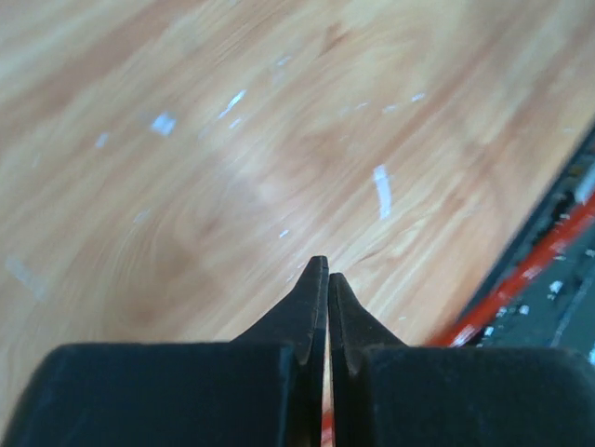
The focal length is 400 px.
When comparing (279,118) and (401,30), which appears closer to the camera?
(279,118)

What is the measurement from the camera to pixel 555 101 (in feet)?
1.074

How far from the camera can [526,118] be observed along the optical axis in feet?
1.029

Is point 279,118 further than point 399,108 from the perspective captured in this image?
No

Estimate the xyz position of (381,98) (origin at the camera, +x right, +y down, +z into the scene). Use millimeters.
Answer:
(56, -82, 261)

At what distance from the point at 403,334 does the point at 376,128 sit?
13.9cm

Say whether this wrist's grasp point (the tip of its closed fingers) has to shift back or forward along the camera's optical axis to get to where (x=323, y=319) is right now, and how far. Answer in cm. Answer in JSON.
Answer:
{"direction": "back", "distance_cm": 5.3}

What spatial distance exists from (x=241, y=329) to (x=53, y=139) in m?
0.131

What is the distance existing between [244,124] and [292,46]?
5.7cm

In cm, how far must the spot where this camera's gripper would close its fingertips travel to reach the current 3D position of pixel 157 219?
10.6

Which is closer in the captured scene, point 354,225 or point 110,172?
point 110,172

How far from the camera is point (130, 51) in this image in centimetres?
20.6

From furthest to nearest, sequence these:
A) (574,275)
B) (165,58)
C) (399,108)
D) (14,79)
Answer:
(574,275) → (399,108) → (165,58) → (14,79)

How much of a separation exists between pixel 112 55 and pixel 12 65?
0.133ft

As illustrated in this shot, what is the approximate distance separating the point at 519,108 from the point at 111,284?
31.6 cm

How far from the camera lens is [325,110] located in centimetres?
24.6

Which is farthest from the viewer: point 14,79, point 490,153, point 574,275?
point 574,275

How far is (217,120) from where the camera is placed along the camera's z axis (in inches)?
8.72

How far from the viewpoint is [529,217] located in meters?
0.315

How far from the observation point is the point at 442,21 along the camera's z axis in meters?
0.281

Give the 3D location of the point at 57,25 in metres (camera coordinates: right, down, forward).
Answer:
(-0.111, -0.091, 0.195)

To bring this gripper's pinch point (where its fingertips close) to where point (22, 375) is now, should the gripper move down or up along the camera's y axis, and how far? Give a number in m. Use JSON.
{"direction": "down", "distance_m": 0.048}

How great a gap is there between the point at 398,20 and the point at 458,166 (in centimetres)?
10.9

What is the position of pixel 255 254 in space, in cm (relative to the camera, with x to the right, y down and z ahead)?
(-2.3, 1.8, 22.9)

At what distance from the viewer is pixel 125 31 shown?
205 mm

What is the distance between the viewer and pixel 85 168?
0.651ft

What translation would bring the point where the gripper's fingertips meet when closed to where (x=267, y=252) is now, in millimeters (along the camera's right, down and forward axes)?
(-29, -3, 83)
